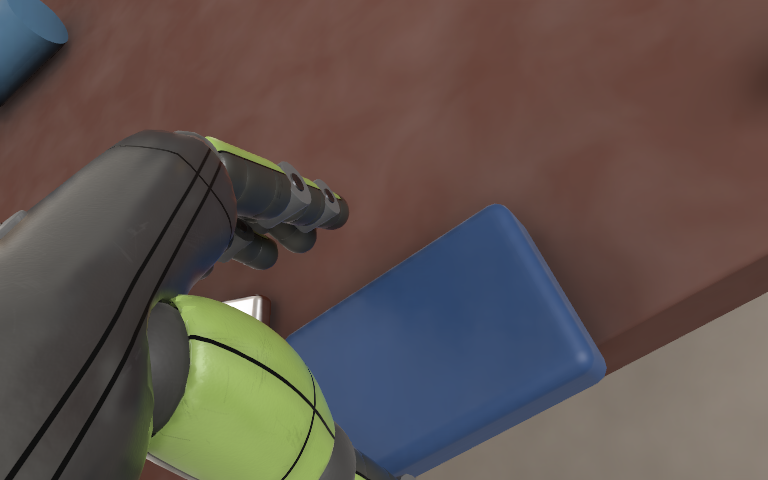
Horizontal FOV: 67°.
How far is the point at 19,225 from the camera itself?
97mm

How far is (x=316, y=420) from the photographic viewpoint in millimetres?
112

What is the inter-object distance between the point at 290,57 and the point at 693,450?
83.1 cm

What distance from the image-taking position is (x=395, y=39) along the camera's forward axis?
31.1 centimetres

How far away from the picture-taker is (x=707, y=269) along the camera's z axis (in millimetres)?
196

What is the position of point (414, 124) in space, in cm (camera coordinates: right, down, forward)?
(1.5, -5.6, 28.4)

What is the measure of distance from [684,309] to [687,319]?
0.58 inches

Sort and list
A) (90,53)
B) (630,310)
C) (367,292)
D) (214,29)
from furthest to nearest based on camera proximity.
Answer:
(90,53)
(214,29)
(367,292)
(630,310)

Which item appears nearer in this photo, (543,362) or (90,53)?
(543,362)

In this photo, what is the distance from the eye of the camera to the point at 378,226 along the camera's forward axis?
27.4 centimetres

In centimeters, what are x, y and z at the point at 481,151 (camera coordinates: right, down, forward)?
(4.3, -3.9, 25.9)

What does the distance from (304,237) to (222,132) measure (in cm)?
16.9

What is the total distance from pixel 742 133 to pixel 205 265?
18.9 cm

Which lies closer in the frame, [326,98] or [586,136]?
[586,136]

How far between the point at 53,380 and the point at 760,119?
0.225 m

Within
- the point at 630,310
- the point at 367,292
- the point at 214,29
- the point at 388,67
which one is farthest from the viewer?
the point at 214,29

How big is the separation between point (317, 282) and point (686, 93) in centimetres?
17.6

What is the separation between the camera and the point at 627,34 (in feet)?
0.791

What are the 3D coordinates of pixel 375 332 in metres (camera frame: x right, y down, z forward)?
(-0.003, 0.035, 0.219)

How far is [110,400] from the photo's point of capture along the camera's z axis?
0.252 ft

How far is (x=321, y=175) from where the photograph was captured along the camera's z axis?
12.01 inches

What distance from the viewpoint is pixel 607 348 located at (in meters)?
0.213

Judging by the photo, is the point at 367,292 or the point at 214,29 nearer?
the point at 367,292
